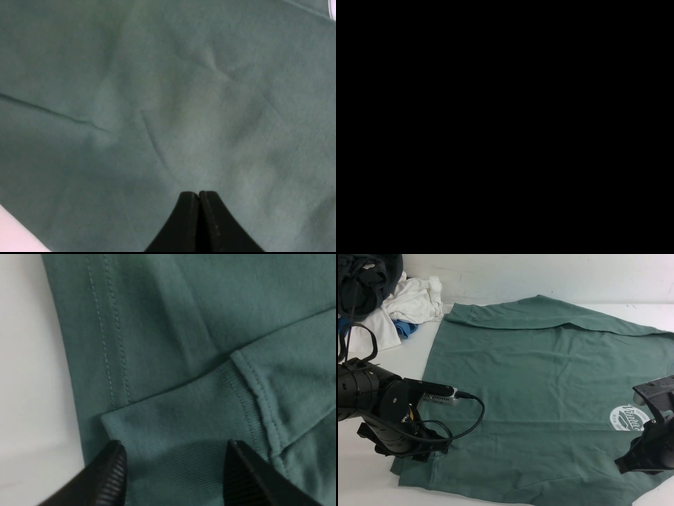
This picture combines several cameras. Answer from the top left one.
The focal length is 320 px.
From the viewpoint of this photo, the spot at pixel x=300, y=110 is 17 cm away.
The segment joining the spot at pixel x=145, y=187 and the spot at pixel x=92, y=153 has a length of 4 cm.
The distance from the camera to the spot at pixel x=35, y=16 comes out to 19 cm.
